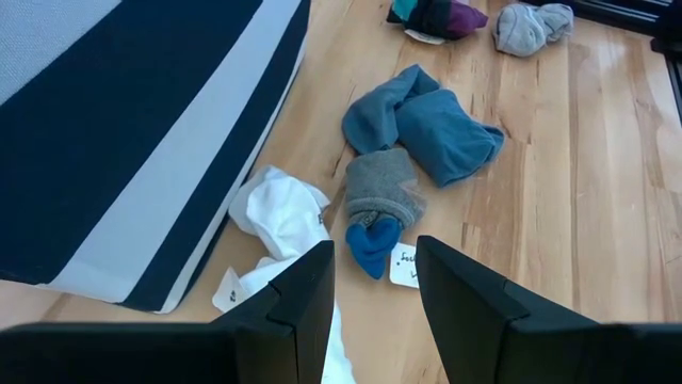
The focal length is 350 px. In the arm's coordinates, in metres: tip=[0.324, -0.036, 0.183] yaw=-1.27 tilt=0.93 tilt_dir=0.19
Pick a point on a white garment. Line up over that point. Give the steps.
White garment: at (279, 208)
Going straight down, the gripper lands at: (323, 354)
Gap right in the image ≈ -0.045 m
Gap up in the image ≈ 0.106 m
Image right, in the arm's axes = (cos(yaw), sin(yaw)) = (cos(-1.27), sin(-1.27)) = (0.296, -0.955)
Image up, in the arm's axes = (-sin(yaw), cos(yaw)) = (0.955, 0.296)
Move = gap right * image right + gap up * image up = -0.045 * (0.296, -0.955) + 0.106 * (0.955, 0.296) = (0.088, 0.074) m
New position = tip + move = (0.324, -0.036) + (0.088, 0.074) = (0.412, 0.038) m
Distance to move = sqrt(0.088^2 + 0.074^2) = 0.115 m
Lined up before moving (within 0.02 m)? 0.115 >= 0.02, so no
